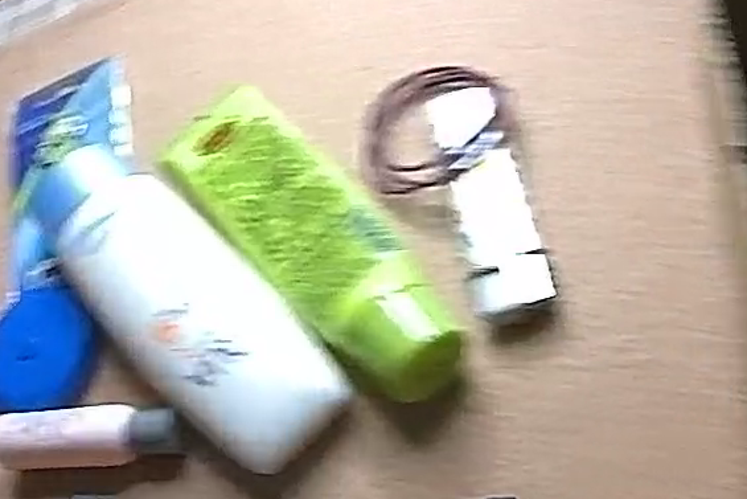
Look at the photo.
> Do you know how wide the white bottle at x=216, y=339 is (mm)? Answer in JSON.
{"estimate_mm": 48}
